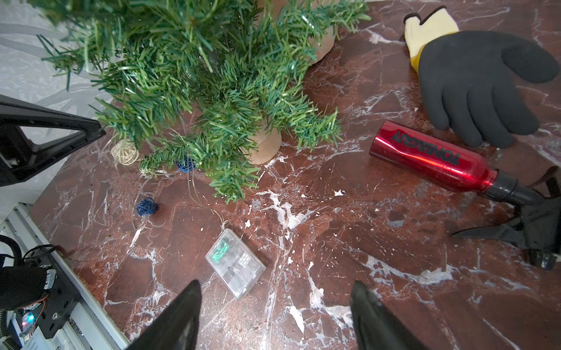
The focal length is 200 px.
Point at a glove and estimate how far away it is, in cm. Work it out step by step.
Location: (462, 62)
Edge pixels: (449, 126), (488, 31)
Span in pixels = √((488 − 449)² + (126 − 31)²) = 103 px
Real span ≈ 14.3 cm
Distance from the camera = focal length × real span / span in pixels = 200 × 14.3 / 103 = 27.8 cm
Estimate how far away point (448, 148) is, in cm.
21.8
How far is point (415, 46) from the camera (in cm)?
32.4
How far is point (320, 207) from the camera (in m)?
0.283
